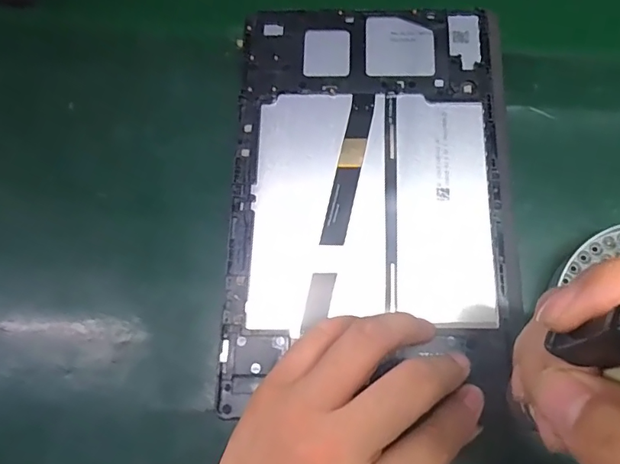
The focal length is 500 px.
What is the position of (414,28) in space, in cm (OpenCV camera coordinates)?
(6.5, -12.7, 30.2)

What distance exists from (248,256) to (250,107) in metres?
0.09

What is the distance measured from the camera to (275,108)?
0.973 ft

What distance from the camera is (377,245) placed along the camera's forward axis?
0.27 m

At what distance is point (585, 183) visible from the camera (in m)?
0.29

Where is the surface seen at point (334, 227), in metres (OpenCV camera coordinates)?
(0.015, -0.003, 0.275)

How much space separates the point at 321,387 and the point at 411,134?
5.99 inches

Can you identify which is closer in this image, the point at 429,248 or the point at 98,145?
the point at 429,248

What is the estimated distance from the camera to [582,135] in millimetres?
297

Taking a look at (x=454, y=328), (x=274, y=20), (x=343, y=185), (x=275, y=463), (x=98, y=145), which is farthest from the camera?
(x=98, y=145)

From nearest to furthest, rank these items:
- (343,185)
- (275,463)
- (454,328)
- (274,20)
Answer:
(275,463) < (454,328) < (343,185) < (274,20)

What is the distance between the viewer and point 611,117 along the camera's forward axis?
29.9 centimetres

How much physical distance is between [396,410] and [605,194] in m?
0.20

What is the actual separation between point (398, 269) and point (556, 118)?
14.8 centimetres

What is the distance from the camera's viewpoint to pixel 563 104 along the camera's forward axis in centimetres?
30.4

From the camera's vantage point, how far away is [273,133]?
292 mm

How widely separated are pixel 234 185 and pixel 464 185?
0.13 metres

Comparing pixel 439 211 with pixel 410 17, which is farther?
pixel 410 17

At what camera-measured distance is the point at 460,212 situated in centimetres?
27.2

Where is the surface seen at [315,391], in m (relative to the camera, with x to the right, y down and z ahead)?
(0.003, 0.067, 0.210)

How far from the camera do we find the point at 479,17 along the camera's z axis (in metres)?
0.30

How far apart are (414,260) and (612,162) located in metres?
0.15

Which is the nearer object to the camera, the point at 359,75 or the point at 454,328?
the point at 454,328
